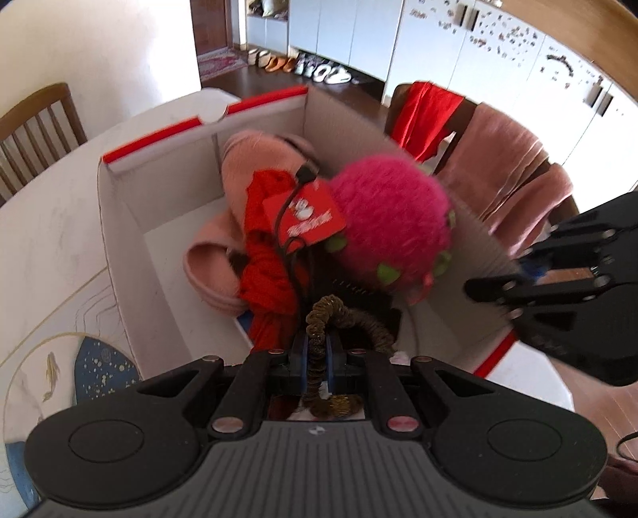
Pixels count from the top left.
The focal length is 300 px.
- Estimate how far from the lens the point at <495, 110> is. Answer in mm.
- 422 mm
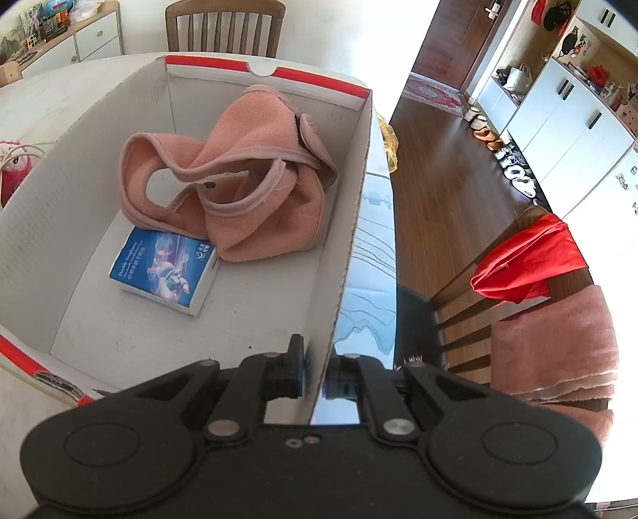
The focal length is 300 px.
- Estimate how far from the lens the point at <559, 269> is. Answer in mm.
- 323 mm
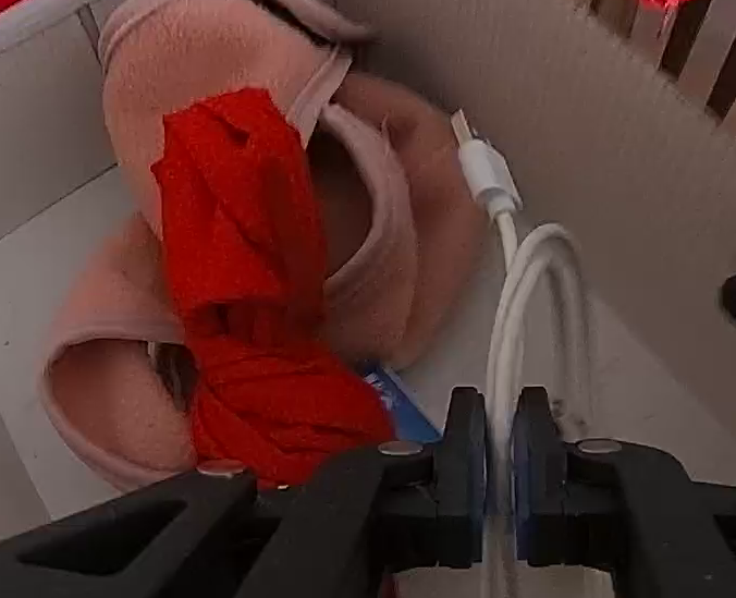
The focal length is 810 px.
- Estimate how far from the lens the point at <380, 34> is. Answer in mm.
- 297 mm
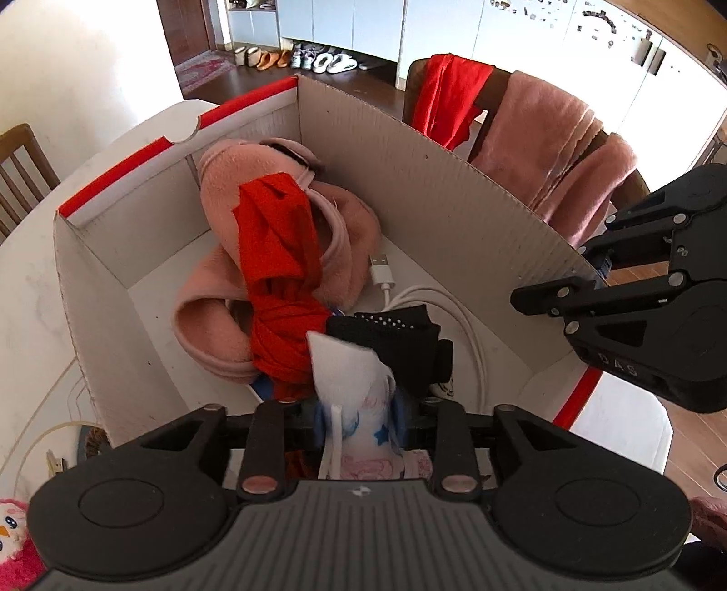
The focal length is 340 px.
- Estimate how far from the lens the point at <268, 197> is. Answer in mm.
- 159 mm
